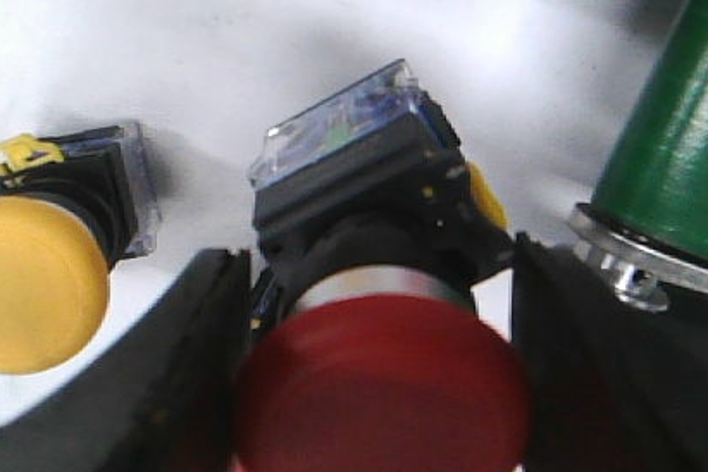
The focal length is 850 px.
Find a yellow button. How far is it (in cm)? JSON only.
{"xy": [11, 274], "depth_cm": 17.2}
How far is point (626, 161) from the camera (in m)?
0.19
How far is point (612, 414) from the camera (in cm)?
7.5
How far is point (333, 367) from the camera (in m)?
0.09
